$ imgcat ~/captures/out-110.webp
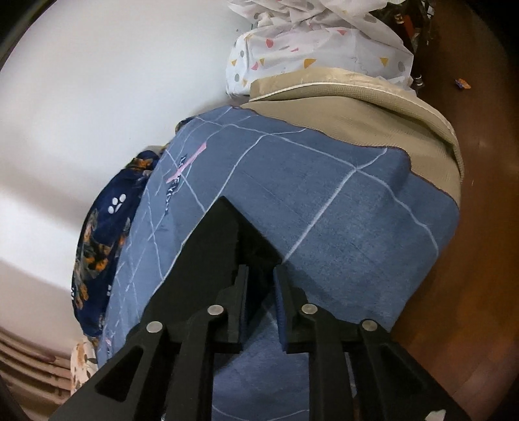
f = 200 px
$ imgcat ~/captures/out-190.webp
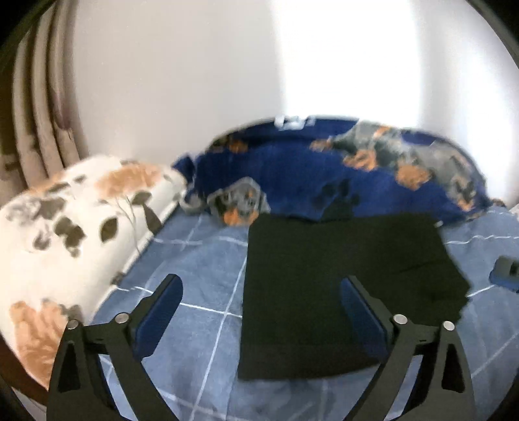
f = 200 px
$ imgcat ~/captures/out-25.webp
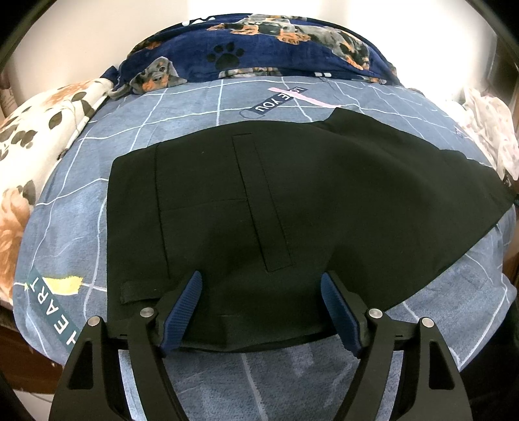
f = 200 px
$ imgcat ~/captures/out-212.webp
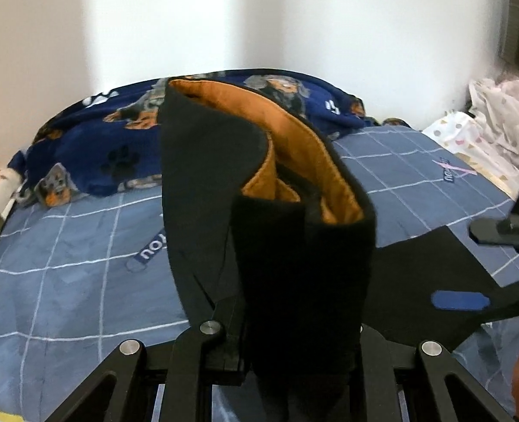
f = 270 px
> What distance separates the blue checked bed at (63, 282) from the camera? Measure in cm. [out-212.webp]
Somewhere near 30.3 cm.
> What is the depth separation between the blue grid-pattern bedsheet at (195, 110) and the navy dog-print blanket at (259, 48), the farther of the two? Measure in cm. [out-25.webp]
4.5 cm, approximately.
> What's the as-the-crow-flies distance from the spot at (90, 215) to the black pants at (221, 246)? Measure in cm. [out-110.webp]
Close to 63.3 cm.
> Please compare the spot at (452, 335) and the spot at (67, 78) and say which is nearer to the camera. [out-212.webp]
The nearer one is the spot at (452, 335).
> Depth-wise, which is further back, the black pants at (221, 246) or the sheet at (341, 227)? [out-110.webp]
The black pants sits farther back.
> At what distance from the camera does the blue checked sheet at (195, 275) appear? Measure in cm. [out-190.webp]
It's 26.2 cm away.
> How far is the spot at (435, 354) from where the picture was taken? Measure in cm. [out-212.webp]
It's 5.7 cm away.
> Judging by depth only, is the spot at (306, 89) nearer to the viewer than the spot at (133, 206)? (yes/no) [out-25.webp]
No.
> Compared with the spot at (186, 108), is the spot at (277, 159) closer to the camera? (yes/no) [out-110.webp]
Yes.
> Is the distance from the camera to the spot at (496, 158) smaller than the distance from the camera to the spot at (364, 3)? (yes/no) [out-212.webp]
No.
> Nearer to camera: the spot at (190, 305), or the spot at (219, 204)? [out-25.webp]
The spot at (190, 305) is closer to the camera.
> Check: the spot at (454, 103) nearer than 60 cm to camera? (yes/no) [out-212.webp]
No.
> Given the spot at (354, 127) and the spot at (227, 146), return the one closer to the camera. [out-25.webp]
The spot at (227, 146), by the look of it.
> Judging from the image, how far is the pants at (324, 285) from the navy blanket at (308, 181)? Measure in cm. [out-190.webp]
16.9 cm or so.
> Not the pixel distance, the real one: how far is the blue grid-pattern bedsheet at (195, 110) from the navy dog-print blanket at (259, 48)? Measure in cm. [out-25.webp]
About 22.4 cm, straight-line.
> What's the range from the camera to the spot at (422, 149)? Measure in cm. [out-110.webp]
Estimated at 15.6 cm.
